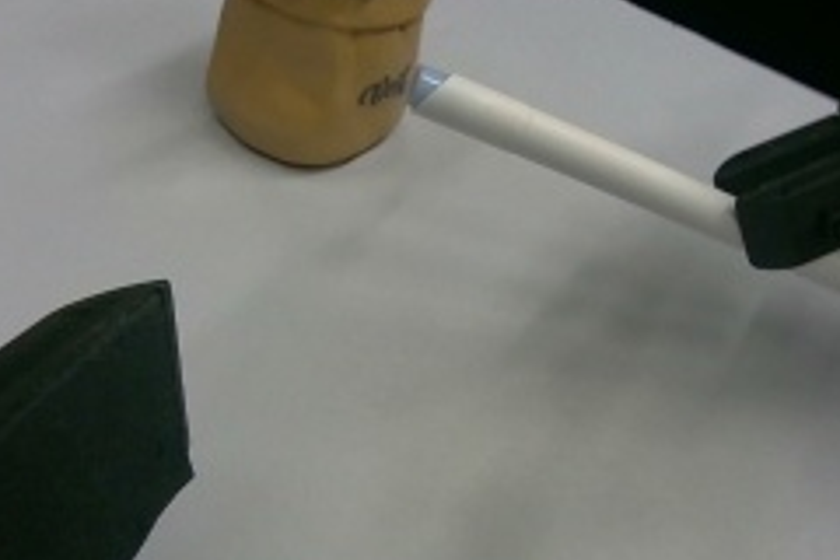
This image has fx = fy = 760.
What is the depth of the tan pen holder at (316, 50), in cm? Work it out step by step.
True size ≈ 7.2 cm
Edge pixels: (220, 13), (415, 57)
Apparent size = √((415 − 220)² + (57 − 13)²) = 200 px
Distance from the camera = focal length × true size ÷ apparent size = 760 × 7.2 ÷ 200 = 27.4 cm
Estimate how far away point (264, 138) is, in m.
0.285
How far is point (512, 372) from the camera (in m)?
0.250
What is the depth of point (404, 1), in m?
0.271
